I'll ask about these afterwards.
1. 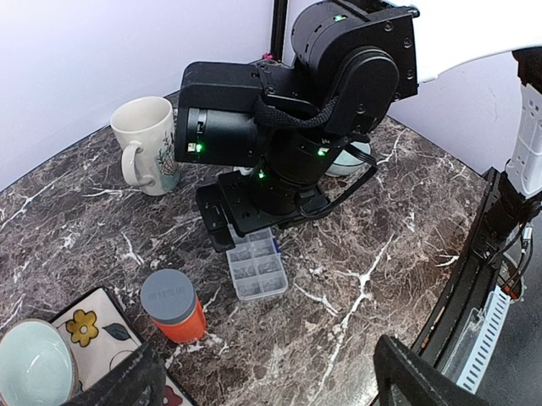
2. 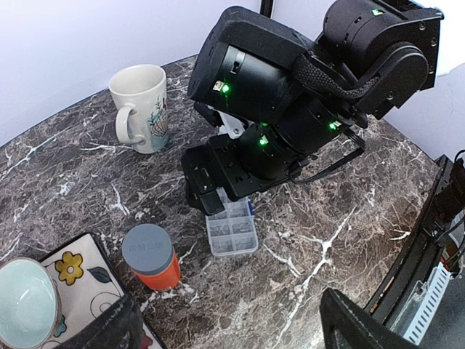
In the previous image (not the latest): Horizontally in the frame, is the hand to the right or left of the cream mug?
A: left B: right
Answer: B
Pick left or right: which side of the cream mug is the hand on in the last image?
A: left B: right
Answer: B
